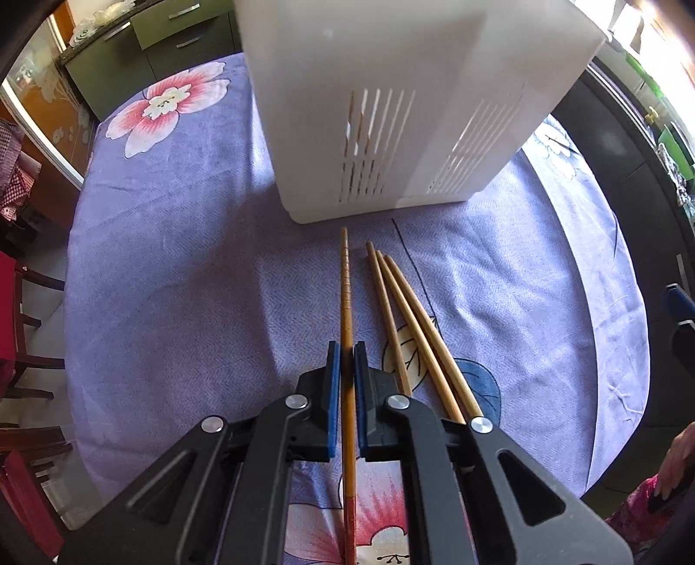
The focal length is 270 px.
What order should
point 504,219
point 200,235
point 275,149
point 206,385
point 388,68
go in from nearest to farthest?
point 388,68 → point 275,149 → point 206,385 → point 200,235 → point 504,219

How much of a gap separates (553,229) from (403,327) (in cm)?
16.9

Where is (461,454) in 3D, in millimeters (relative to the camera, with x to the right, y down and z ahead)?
(35, 51, 63)

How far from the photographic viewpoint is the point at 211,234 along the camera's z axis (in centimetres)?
15.5

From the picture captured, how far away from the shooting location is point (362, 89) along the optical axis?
70 mm

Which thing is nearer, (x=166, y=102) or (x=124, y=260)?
(x=124, y=260)

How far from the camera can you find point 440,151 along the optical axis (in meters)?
0.109

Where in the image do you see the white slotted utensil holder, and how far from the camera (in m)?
(408, 104), 0.078 m

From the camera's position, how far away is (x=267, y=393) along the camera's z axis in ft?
0.431

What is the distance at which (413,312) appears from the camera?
5.89 inches

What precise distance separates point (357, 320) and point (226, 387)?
0.274 ft

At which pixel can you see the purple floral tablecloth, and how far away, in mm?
(173, 269), 146 mm

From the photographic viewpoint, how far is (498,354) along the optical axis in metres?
0.148

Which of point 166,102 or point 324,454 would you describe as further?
point 166,102

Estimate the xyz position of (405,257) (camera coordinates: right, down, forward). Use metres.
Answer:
(0.036, -0.017, 0.159)

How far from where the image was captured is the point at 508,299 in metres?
0.157

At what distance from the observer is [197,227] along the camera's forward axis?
15.5 cm

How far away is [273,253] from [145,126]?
0.224m

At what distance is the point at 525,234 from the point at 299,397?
0.199 metres
